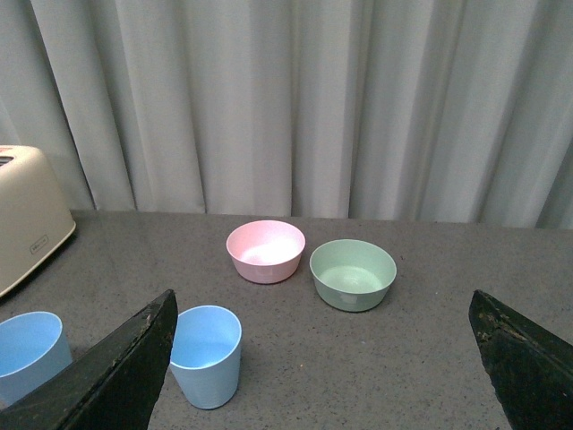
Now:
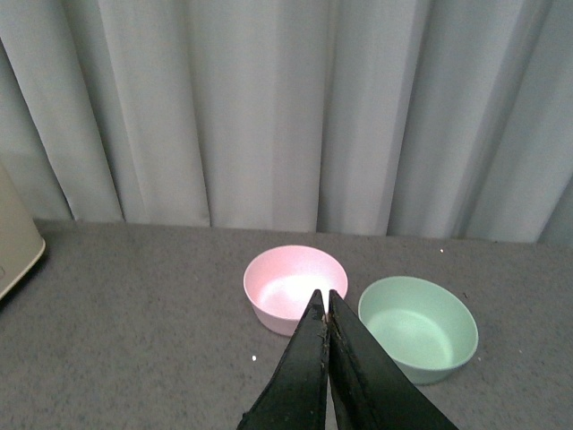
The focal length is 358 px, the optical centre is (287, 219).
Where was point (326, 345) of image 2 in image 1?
on the gripper
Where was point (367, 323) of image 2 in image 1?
[320, 274]
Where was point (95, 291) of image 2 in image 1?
[114, 257]
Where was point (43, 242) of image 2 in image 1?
[74, 223]
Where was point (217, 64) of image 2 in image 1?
[208, 84]
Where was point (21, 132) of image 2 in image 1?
[59, 138]
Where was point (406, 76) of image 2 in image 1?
[349, 90]
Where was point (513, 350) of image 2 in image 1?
[430, 292]
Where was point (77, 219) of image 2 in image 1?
[99, 209]
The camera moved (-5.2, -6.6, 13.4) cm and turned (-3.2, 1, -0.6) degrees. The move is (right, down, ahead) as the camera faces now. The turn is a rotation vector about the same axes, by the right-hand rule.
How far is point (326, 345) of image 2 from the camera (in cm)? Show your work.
Same point in image 1: it moves with the camera, so can't triangulate
Estimated depth ≈ 8.1 cm
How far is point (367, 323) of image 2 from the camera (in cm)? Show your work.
Same point in image 1: (320, 274)
Lens distortion: small
Without the rotation = (320, 274) rotated by (3.2, -1, 0.6) degrees = (313, 254)
Parallax in y = 254 - 323 = -69 px
Pixels from centre = 254 - 219 = 35 px
Depth = (focal length * move down - pixels from centre * move ahead) / parallax = (358 * (-6.6) - 35 * 13.4) / (-69) = (-2362.8 - 469) / (-69) = -2831.8 / (-69) = 41.0 cm
